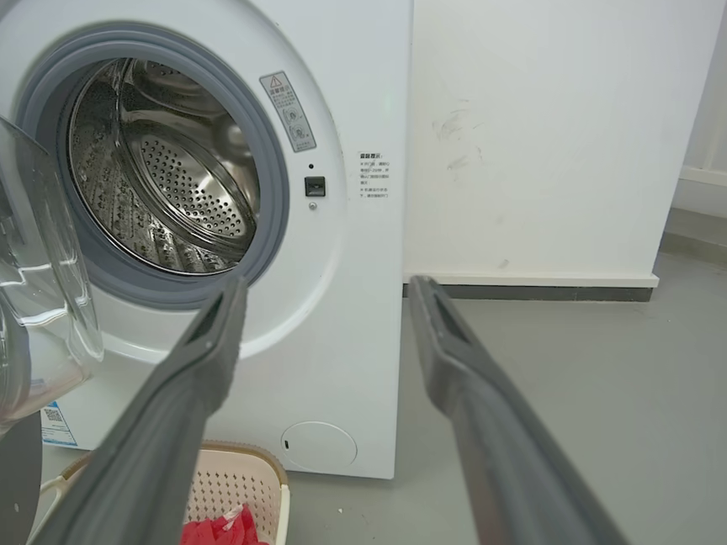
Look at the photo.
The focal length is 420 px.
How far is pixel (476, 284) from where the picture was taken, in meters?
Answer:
Close to 1.161 meters.
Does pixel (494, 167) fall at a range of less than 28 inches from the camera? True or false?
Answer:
False
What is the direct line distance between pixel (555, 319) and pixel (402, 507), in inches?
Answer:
Best guess: 26.2 inches.
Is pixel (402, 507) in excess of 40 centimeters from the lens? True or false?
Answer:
True
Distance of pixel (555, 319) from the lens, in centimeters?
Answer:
About 110.6 centimeters.
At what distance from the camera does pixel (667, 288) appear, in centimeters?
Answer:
Approximately 123.2 centimeters.
